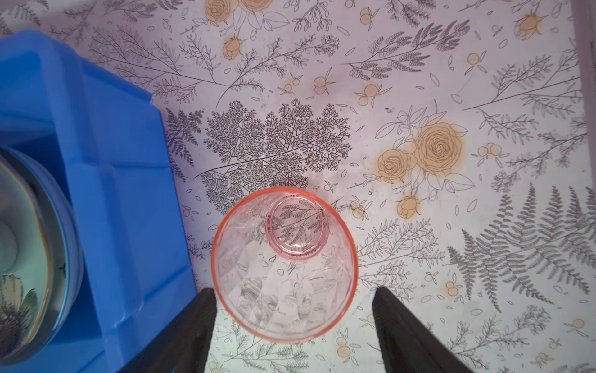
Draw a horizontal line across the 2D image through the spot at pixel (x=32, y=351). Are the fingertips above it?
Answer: yes
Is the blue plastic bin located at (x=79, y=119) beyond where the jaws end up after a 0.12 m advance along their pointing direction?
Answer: no
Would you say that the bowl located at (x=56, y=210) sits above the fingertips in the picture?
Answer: yes
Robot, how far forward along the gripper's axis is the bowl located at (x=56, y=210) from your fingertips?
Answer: 10.0 cm
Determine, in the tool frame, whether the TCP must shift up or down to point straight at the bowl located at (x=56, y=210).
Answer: down
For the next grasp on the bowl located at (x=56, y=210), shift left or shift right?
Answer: left
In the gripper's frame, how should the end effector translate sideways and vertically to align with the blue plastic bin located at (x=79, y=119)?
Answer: left by 12.5 cm; up by 6.3 cm
